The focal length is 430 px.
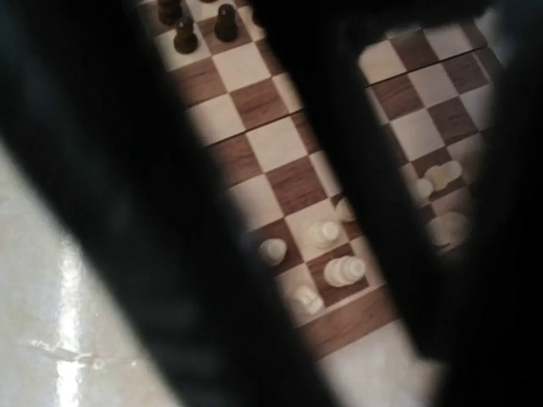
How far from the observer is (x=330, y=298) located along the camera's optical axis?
25.2 centimetres

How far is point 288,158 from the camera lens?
267mm

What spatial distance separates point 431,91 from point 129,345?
0.866 ft

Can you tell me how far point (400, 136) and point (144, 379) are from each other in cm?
22.7

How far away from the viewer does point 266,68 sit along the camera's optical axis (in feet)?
0.913

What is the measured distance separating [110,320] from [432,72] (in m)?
0.276

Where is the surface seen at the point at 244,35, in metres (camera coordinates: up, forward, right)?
(0.114, 0.282, -0.015)

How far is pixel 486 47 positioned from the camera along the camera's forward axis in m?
0.302

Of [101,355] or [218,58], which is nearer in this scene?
[101,355]

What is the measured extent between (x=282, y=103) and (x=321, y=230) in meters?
0.089

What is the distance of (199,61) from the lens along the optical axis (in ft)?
0.902

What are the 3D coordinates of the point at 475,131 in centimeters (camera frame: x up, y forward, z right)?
(5.1, 28.6, 14.7)

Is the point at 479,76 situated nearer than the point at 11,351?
No

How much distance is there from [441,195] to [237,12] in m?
0.186

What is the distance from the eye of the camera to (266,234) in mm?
256

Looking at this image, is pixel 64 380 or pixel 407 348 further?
pixel 407 348

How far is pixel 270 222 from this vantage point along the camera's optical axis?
0.844 feet

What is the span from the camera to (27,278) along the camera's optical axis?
25.9 cm

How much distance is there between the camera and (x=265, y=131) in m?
0.269

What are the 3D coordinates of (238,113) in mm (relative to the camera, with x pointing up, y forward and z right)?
(57, 270, -18)

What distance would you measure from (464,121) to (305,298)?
175 mm
